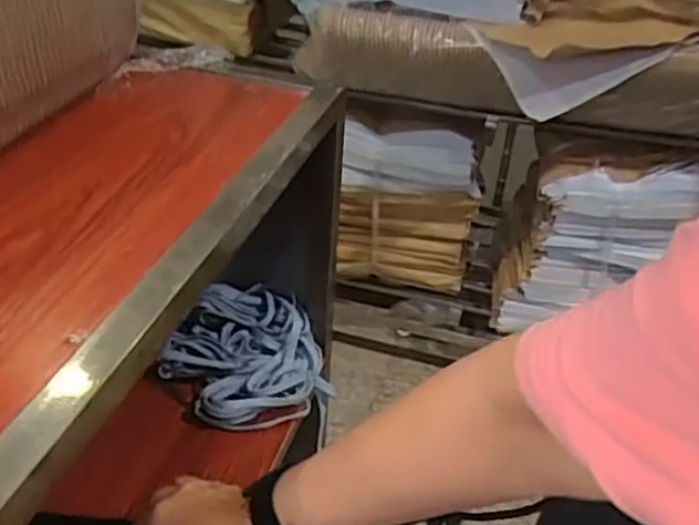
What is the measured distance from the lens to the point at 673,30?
1.07 meters

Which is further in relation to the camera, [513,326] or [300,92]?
[513,326]

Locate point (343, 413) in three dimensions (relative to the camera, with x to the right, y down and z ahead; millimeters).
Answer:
(-11, 286, 1390)

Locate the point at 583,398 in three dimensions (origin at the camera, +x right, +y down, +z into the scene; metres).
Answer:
(0.092, 0.053, 0.288)

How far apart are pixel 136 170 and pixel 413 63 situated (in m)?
0.73

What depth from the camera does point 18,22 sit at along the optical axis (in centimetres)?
52.8

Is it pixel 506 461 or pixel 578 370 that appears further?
pixel 506 461

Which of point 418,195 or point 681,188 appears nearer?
point 681,188

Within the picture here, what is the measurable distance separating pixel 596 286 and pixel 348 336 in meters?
0.52

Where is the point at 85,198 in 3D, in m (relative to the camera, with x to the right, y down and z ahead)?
(-0.186, -0.045, 0.522)

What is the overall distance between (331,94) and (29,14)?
0.27m

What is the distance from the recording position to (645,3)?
114.0 cm

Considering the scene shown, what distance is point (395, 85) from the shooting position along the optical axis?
4.092 ft

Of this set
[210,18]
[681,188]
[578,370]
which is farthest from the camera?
[210,18]

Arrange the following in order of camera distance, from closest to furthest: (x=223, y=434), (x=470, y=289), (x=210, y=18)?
(x=223, y=434)
(x=210, y=18)
(x=470, y=289)

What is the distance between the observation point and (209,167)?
57.9cm

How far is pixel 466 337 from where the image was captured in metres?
1.40

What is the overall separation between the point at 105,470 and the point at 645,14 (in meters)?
0.99

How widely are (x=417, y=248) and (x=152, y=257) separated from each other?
101.2 centimetres

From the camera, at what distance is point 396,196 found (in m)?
1.40

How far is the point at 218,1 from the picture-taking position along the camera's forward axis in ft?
4.31

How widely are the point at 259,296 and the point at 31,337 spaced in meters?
0.45

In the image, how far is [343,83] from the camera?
1295 millimetres
